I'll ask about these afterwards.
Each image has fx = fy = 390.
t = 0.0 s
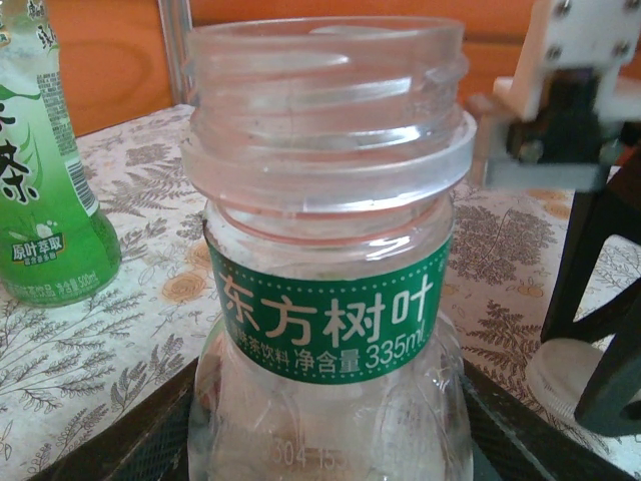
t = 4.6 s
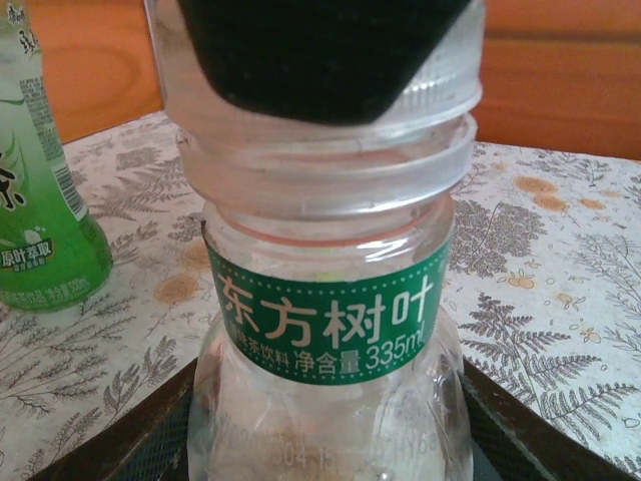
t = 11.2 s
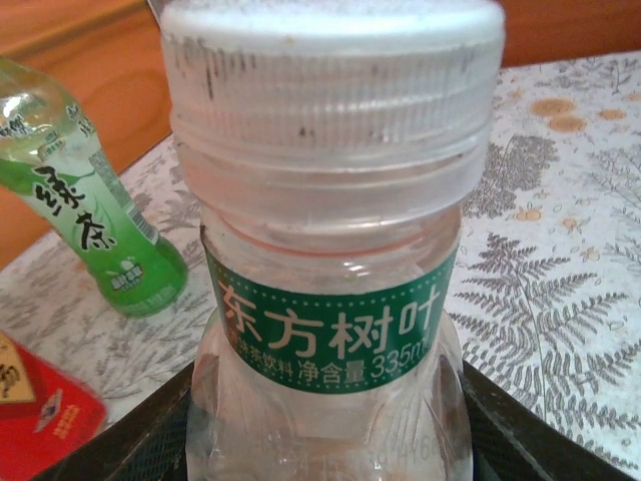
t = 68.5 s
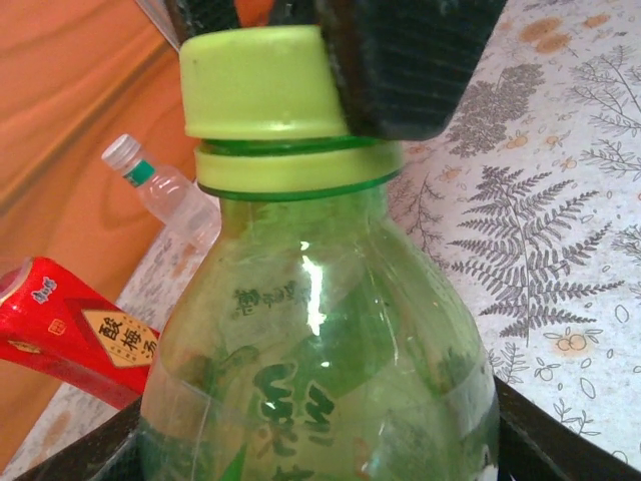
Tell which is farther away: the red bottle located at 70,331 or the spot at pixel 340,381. The red bottle located at 70,331
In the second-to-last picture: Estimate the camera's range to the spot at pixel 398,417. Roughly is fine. 74 millimeters
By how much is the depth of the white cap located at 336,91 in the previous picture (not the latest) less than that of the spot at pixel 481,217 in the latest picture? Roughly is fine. 245 millimeters
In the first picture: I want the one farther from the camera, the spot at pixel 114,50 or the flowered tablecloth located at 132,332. The spot at pixel 114,50
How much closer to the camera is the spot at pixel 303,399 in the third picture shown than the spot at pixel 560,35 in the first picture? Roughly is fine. 39 millimeters
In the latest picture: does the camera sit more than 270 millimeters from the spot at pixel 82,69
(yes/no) Yes
